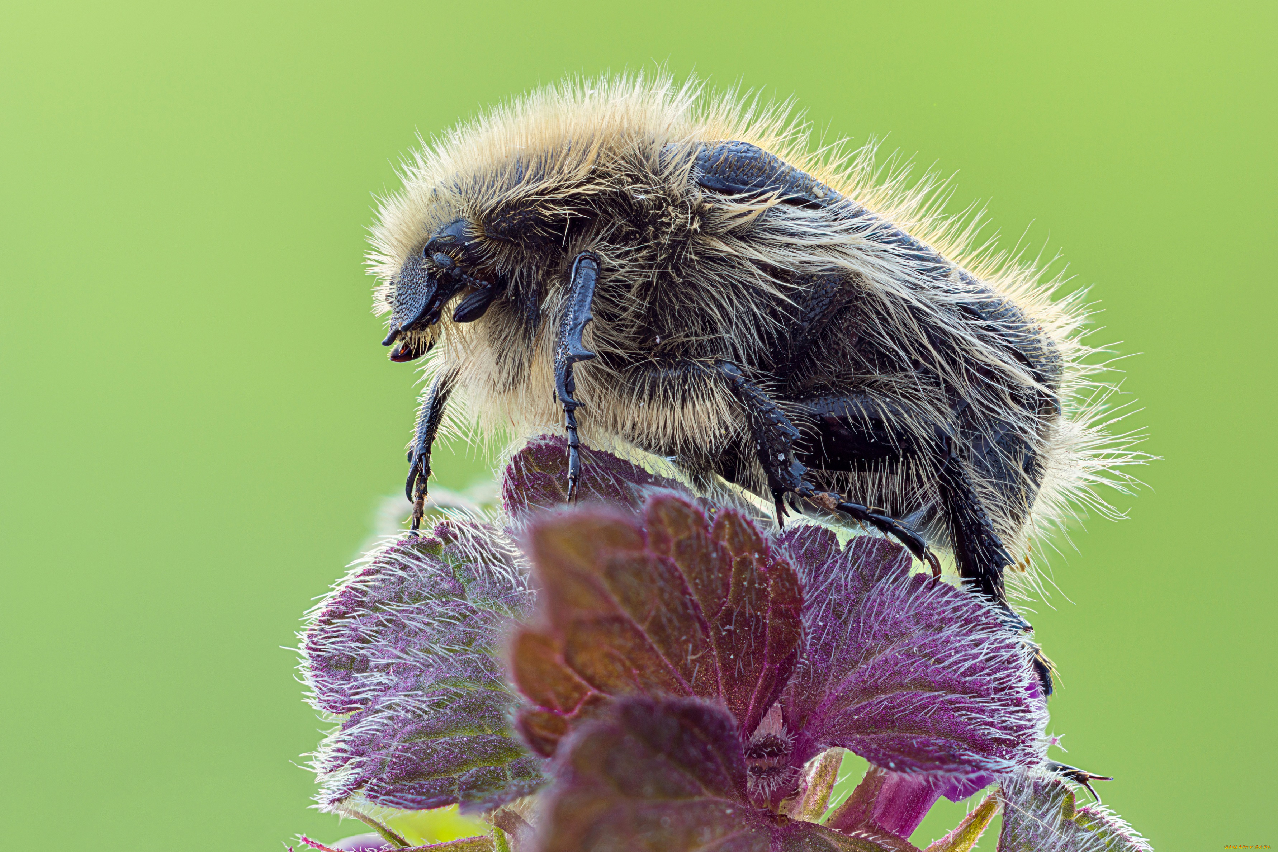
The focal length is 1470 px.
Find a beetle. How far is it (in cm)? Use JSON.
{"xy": [738, 321], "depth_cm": 2.3}
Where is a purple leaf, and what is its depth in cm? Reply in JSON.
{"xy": [422, 673], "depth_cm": 1.8}
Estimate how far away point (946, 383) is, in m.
0.024
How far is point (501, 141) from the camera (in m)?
0.024
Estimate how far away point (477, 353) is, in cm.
2.5
